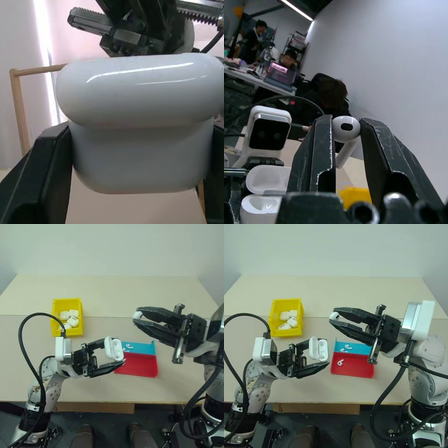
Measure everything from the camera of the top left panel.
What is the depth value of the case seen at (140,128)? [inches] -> 3.4 inches.
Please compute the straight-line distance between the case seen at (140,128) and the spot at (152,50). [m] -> 0.076 metres.
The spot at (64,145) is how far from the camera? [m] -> 0.085 metres.
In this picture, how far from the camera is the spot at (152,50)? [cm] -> 14.9 centimetres.
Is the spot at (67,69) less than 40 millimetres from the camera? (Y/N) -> N.
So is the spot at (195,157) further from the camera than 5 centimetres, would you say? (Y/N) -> Y.
